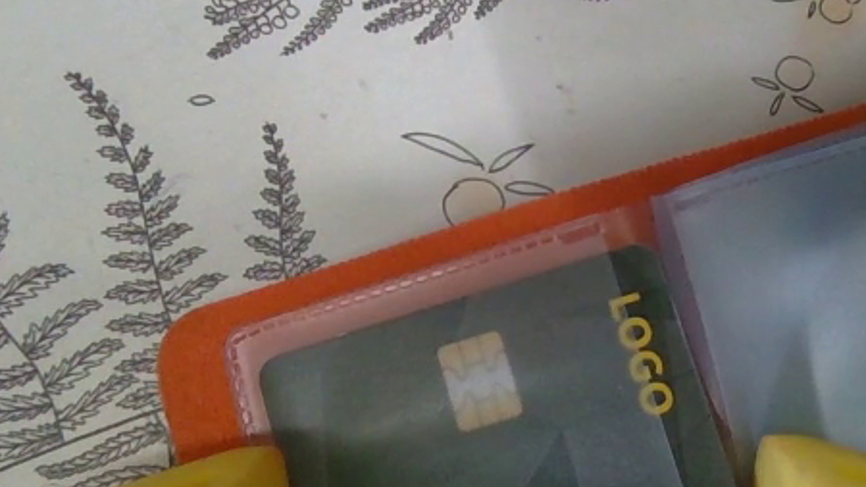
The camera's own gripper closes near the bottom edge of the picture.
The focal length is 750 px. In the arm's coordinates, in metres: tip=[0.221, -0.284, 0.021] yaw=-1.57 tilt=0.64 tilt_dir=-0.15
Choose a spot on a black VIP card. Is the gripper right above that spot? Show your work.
Black VIP card: at (493, 449)
Going straight down, the gripper lands at: (521, 479)
Error right in the image ≈ -0.003 m
Error up in the image ≈ 0.005 m
Image right, in the arm's axes = (cos(yaw), sin(yaw)) = (cos(-1.57), sin(-1.57)) = (0.001, -1.000)
Image up, in the arm's axes = (-sin(yaw), cos(yaw)) = (1.000, 0.001)
Move = error right × image right + error up × image up = -0.003 × (0.001, -1.000) + 0.005 × (1.000, 0.001) = (0.005, 0.003) m
Target = tip + move = (0.221, -0.284) + (0.005, 0.003) = (0.226, -0.281) m
Length of the move = √(0.005² + 0.003²) = 0.006 m
Lined up (within 0.02 m)? 0.006 < 0.02, so yes
